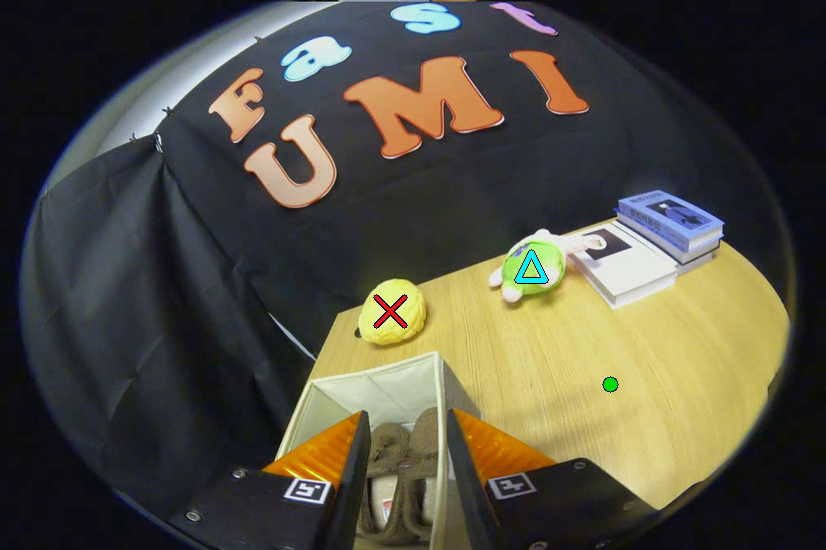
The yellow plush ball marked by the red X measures 5.7 inches across.
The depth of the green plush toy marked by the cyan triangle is 17.3 inches.
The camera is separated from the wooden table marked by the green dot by 10.9 inches.
